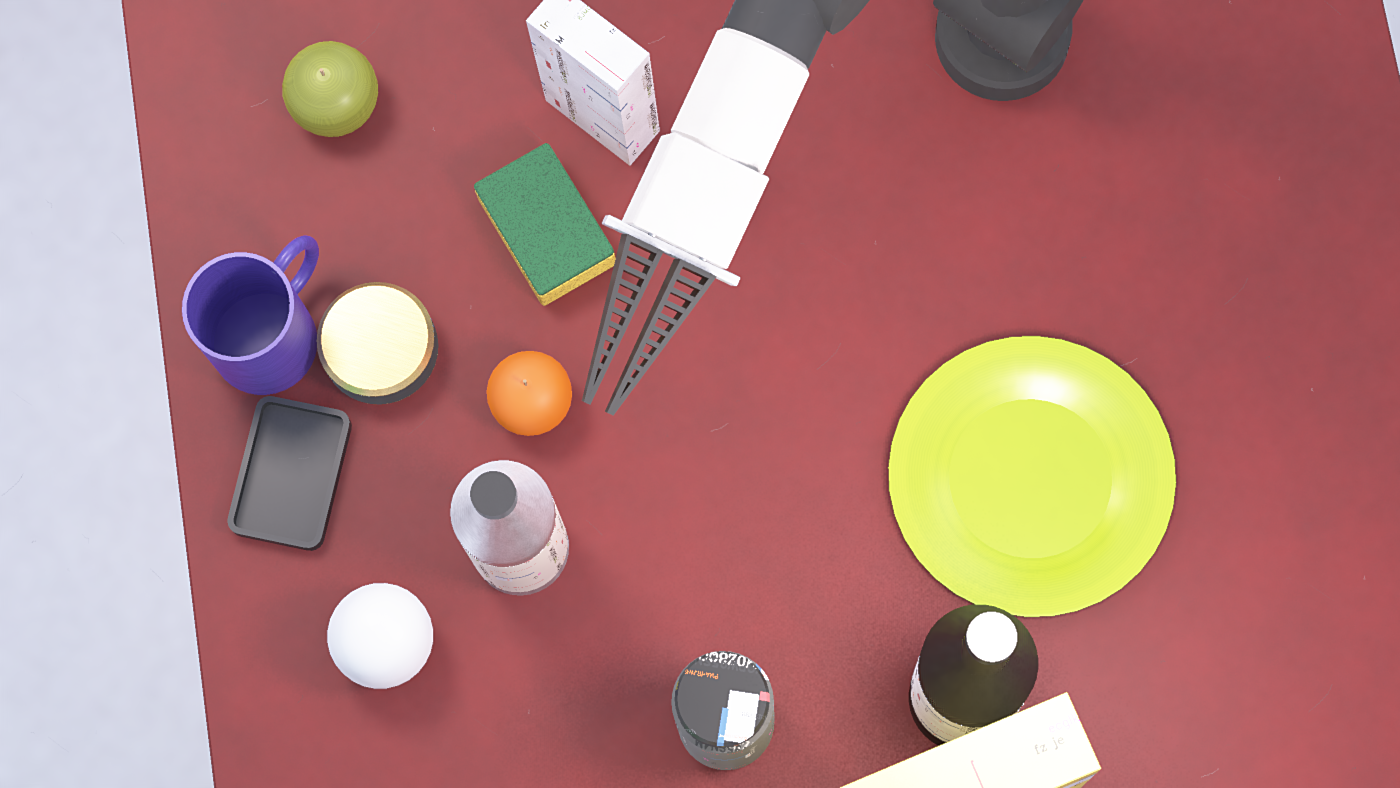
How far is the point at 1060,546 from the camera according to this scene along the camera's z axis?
205.8 centimetres

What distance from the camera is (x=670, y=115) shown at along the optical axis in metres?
2.144

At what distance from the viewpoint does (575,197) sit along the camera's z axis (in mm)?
2096

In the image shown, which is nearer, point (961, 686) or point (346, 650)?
point (961, 686)

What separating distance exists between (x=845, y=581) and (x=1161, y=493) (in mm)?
234

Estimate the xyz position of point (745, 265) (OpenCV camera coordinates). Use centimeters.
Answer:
(3.3, -9.4, 211.6)

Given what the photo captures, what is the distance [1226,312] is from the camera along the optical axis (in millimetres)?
2098

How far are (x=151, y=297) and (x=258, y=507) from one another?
1.081 m

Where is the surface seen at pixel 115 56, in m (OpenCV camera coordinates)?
(-0.644, -0.372, 3.176)

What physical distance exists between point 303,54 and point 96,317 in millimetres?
1081

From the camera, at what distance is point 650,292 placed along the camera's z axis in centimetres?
211.4

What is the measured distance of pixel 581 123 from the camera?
2.130 metres

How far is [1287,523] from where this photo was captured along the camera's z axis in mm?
2061

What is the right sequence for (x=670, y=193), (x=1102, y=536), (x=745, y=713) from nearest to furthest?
(x=670, y=193) → (x=745, y=713) → (x=1102, y=536)

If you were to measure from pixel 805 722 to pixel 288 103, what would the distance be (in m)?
0.586

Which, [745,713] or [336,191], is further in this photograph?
[336,191]

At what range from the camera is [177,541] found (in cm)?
305.1

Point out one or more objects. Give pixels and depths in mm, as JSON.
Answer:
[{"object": "can", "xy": [377, 343], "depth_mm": 2074}, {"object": "box", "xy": [595, 76], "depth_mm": 1979}]
